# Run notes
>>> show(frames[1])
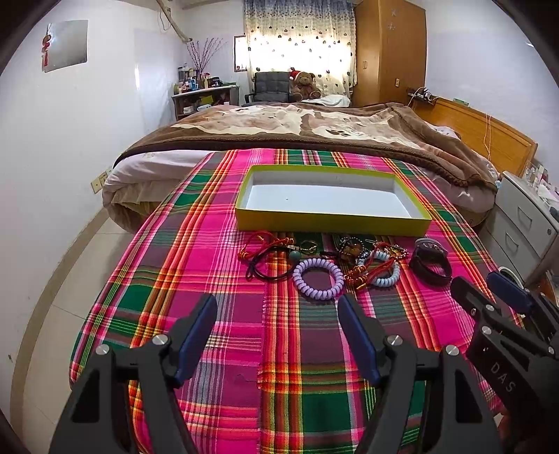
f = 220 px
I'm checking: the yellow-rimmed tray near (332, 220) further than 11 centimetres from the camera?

Yep

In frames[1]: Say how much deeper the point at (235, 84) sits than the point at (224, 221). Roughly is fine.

184 centimetres

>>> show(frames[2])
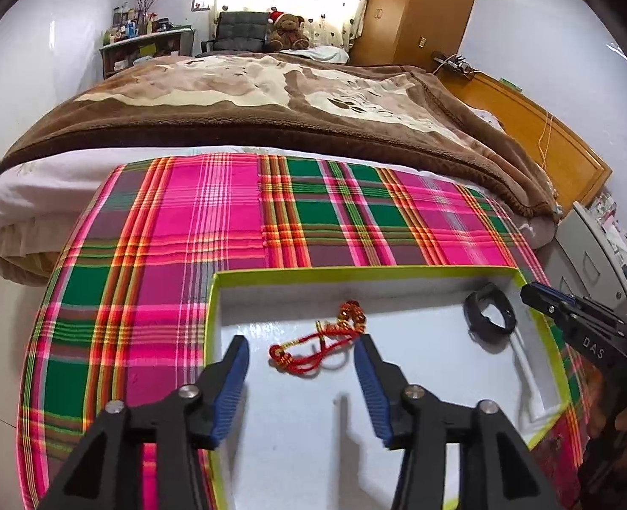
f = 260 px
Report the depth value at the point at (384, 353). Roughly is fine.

16 centimetres

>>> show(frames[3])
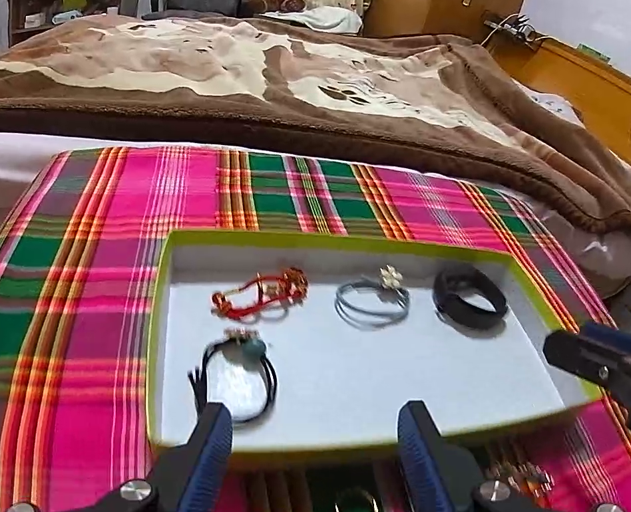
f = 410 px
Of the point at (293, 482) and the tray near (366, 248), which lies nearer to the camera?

The point at (293, 482)

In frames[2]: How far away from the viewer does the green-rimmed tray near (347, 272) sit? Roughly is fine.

16 centimetres

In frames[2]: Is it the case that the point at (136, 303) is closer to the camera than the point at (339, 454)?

Nope

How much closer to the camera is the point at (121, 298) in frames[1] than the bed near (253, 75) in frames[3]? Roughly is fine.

70 centimetres

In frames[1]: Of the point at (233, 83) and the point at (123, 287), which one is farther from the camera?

The point at (233, 83)

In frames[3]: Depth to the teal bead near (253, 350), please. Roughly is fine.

22 centimetres

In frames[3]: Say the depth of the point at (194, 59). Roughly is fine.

90 centimetres

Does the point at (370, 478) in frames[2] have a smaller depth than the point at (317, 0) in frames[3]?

Yep

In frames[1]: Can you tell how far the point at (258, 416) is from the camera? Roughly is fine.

12 centimetres

